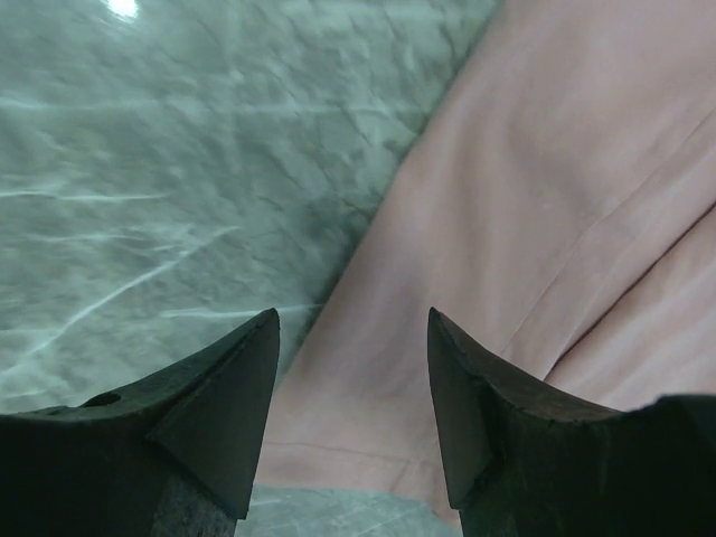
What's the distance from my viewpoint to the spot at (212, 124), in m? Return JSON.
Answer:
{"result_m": 0.141}
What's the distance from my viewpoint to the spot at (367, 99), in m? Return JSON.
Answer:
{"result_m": 0.145}
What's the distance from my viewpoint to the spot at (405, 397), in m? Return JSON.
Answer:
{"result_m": 0.216}
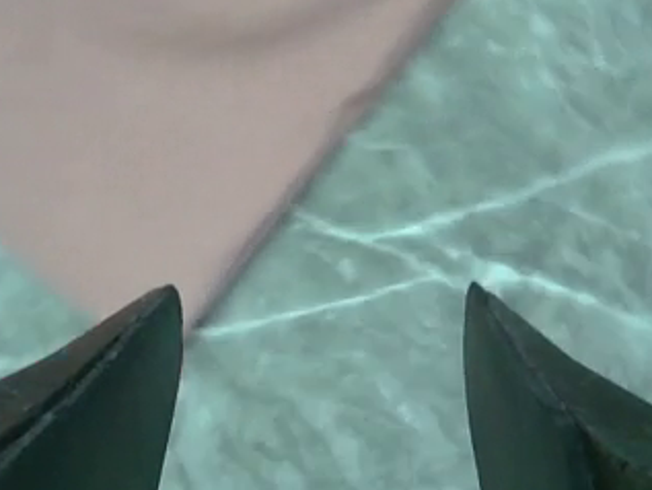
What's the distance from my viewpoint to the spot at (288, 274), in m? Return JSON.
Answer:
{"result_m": 0.304}
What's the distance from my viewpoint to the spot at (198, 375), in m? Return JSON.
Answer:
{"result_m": 0.306}
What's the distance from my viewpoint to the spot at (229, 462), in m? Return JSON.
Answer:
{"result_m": 0.308}
